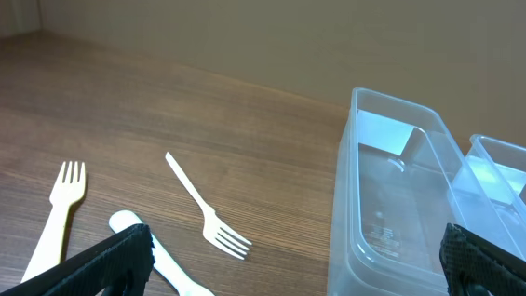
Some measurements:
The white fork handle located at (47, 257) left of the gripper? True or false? true
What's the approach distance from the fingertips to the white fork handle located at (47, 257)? ~93 millimetres
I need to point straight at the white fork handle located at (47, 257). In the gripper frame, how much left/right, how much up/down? 193 millimetres left; 115 millimetres down
